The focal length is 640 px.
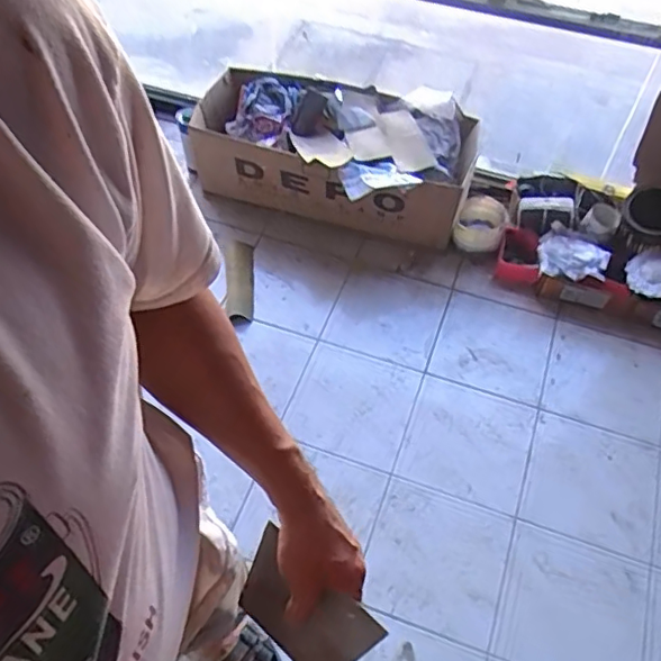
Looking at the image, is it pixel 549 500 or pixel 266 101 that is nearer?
pixel 549 500

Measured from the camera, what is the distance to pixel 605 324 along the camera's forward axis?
173.3 cm

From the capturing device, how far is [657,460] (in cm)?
153.3

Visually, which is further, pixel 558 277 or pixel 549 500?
pixel 558 277

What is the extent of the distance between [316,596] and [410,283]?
51.09 inches

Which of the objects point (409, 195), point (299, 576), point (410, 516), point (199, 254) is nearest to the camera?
point (199, 254)

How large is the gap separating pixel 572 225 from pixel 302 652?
1491 millimetres

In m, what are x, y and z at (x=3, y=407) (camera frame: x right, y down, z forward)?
(-0.118, 0.028, 0.231)

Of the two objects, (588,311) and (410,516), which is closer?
(410,516)

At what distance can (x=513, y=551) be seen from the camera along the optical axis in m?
1.406

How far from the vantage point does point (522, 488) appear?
1497mm

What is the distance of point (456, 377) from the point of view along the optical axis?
5.422 feet

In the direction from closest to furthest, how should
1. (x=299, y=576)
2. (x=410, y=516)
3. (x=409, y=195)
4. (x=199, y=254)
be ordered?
(x=199, y=254) < (x=299, y=576) < (x=410, y=516) < (x=409, y=195)

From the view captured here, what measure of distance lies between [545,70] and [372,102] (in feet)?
3.881

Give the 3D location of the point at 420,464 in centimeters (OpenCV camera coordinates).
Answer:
(21.6, 32.1, 152.6)

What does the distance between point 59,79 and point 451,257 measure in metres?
1.676

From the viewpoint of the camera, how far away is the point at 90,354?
0.266 metres

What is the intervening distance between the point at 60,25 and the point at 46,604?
0.240 m

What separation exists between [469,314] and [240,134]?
814 mm

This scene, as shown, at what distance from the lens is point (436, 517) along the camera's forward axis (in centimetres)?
145.4

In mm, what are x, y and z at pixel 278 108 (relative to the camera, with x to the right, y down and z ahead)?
(-147, -625, 1799)

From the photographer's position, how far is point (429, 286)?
179.4 cm

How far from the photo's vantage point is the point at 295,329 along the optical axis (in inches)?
68.16
